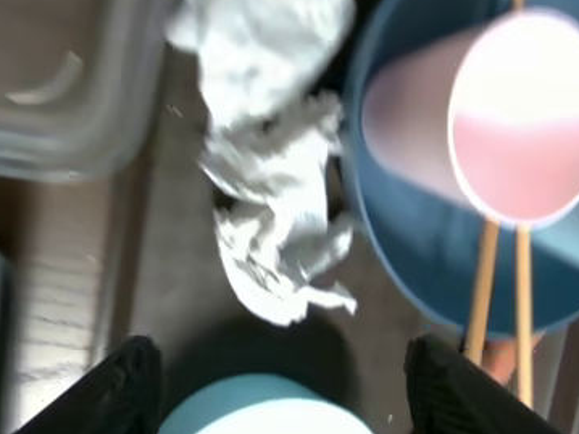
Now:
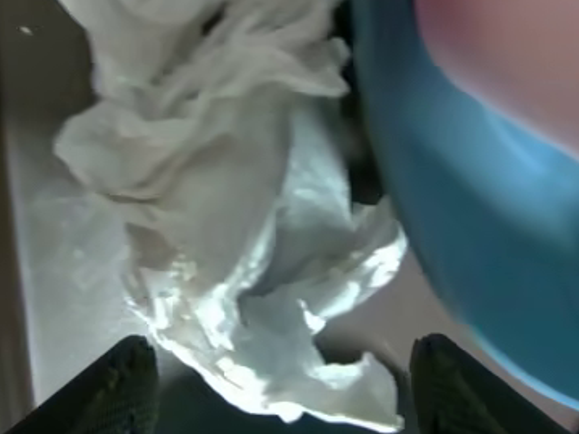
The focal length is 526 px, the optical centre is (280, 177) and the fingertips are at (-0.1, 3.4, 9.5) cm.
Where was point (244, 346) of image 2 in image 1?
[280, 269]
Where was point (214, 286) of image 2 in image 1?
[269, 235]
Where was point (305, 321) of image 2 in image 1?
[302, 274]
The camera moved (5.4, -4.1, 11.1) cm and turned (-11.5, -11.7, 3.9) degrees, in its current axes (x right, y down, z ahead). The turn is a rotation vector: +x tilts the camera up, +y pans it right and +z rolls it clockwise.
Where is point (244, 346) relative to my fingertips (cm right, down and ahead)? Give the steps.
Match in image 1: (280, 269)
Lens distortion: small
With the camera's turn undone = (280, 269) rotated by (11.5, 11.7, -3.9) degrees = (391, 159)
Disparity in y = 159 - 346 = -187 px
Pixels from centre = 159 - 177 = -18 px
Depth = (focal length * move down - pixels from centre * move ahead) / disparity = (526 * (-4.1) - (-18) * 11.1) / (-187) = (-2156.6 - (-199.8)) / (-187) = -1956.8 / (-187) = 10.5 cm
Right of the camera = (x - centre x) * depth / focal length = (244 - 280) * 10.5 / 526 = -0.7 cm
Down from the camera = (y - centre y) * depth / focal length = (346 - 177) * 10.5 / 526 = 3.4 cm
From the fingertips = (right, down, depth) - fingertips = (-0.7, 3.4, 10.5) - (-0.1, 3.4, 9.5) = (-0.6, 0.0, 1.0) cm
Is that point where the fingertips would close? maybe
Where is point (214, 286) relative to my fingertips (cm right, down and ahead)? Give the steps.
Match in image 1: (269, 235)
Lens distortion: small
With the camera's turn undone = (269, 235) rotated by (11.5, 11.7, -3.9) degrees = (378, 126)
Disparity in x = 378 - 214 = 164 px
Pixels from centre = 378 - 280 = 98 px
Depth = (focal length * move right - pixels from centre * move ahead) / disparity = (526 * 5.4 - 98 * 11.1) / 164 = (2840.4 - 1087.8) / 164 = 1752.6 / 164 = 10.7 cm
Right of the camera = (x - centre x) * depth / focal length = (214 - 280) * 10.7 / 526 = -1.3 cm
Down from the camera = (y - centre y) * depth / focal length = (286 - 177) * 10.7 / 526 = 2.2 cm
From the fingertips = (right, down, depth) - fingertips = (-1.3, 2.2, 10.7) - (-0.1, 3.4, 9.5) = (-1.2, -1.2, 1.2) cm
Is that point where the fingertips would close? no
